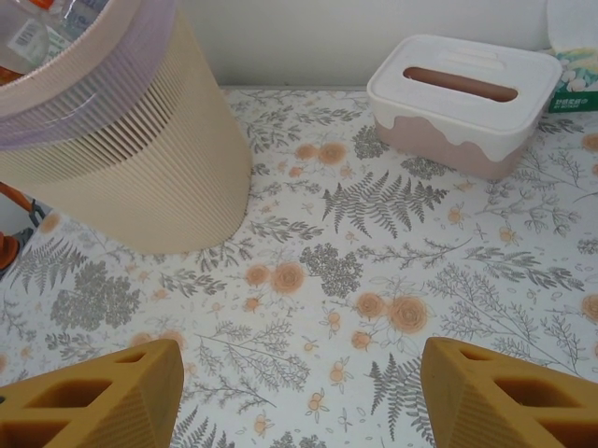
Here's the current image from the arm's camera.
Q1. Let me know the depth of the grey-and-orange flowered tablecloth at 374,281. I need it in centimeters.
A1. 42.1 centimeters.

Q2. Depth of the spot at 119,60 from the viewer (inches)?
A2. 10.7 inches.

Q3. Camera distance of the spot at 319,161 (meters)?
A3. 0.533 meters.

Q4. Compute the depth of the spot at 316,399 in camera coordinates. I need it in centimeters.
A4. 37.6 centimeters.

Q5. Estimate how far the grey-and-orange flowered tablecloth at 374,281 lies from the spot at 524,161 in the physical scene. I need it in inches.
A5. 9.2 inches.

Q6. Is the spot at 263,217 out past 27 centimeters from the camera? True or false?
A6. True.

